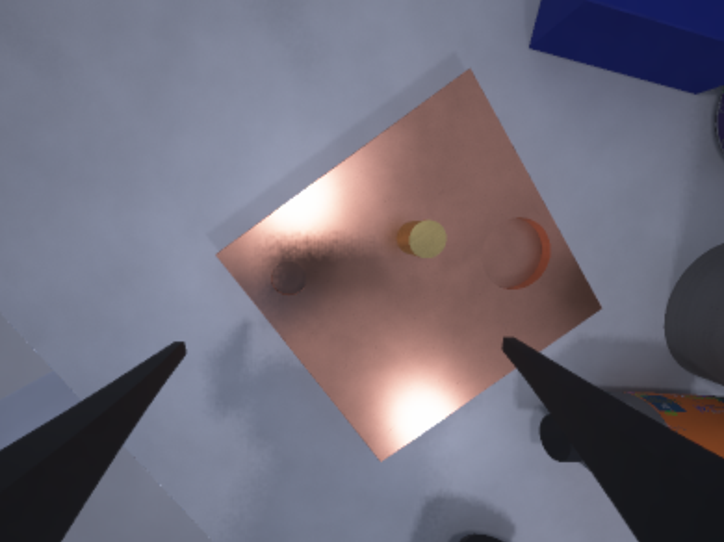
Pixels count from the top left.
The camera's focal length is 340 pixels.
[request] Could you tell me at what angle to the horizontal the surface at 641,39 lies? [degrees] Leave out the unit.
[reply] 90
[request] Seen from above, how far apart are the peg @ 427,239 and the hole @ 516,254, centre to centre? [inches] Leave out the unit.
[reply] 2.9
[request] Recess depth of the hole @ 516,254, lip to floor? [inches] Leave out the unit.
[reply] 0.3
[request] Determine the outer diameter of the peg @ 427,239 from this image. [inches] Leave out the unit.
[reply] 0.8
